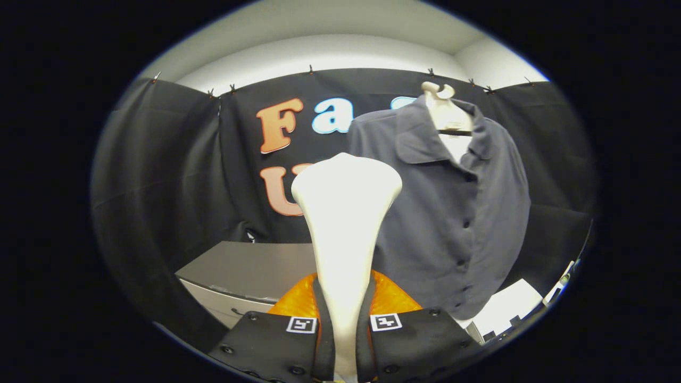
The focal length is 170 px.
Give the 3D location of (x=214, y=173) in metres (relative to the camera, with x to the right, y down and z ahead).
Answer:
(-0.828, -0.185, 0.870)

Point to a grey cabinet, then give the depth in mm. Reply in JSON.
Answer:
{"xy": [255, 268], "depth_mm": 405}

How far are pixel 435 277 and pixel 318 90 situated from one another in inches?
45.68

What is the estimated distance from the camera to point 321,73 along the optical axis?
2.764 ft

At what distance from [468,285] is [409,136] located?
1.270ft

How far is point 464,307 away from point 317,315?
44.5 cm

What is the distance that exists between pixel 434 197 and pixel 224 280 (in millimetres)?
533

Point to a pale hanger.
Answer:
(446,114)

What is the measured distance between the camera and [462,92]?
2.644ft

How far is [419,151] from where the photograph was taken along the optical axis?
0.874 ft

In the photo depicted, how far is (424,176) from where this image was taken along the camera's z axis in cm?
27.0

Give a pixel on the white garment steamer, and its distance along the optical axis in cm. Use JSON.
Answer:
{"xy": [345, 213], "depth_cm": 12.5}

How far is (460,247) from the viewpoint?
271mm

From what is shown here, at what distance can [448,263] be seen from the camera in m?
0.276

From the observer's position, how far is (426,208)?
0.271 meters

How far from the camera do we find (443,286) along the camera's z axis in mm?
280

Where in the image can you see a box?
(505, 308)

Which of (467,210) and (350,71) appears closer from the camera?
(467,210)

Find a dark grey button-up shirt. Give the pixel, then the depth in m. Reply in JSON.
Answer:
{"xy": [457, 202], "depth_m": 0.266}

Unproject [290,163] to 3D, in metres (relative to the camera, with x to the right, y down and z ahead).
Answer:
(-0.317, -0.239, 0.972)

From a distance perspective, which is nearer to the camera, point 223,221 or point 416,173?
point 416,173
